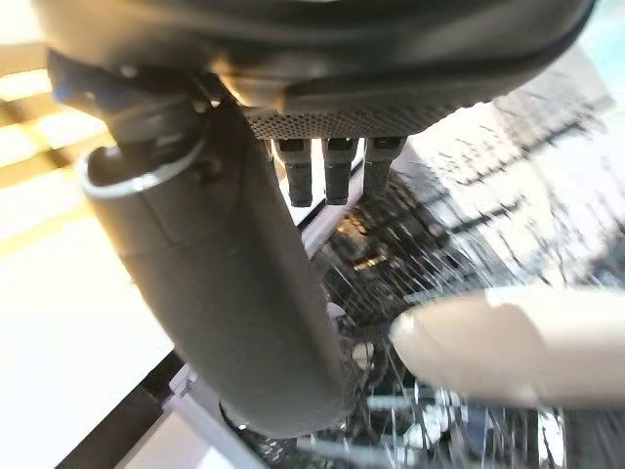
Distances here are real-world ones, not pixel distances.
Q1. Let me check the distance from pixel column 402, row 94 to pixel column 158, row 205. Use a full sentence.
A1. The 3D distance between pixel column 402, row 94 and pixel column 158, row 205 comes to 5.2 centimetres.

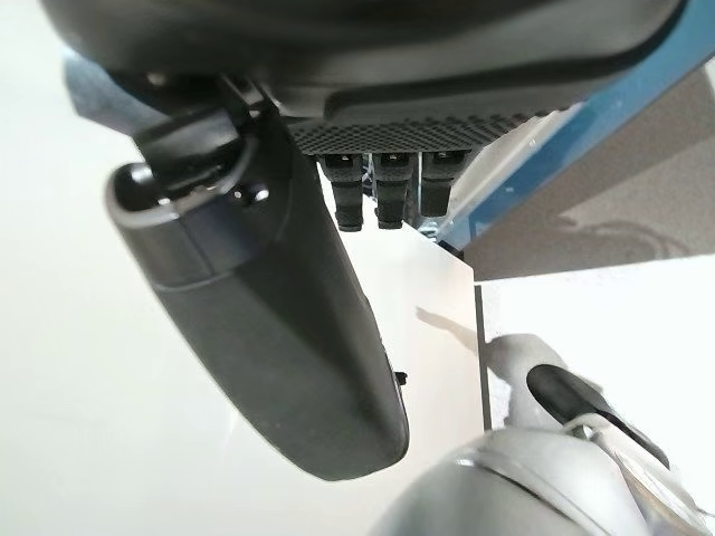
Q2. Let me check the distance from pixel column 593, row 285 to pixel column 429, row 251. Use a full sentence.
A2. The 3D distance between pixel column 593, row 285 and pixel column 429, row 251 comes to 27.4 centimetres.

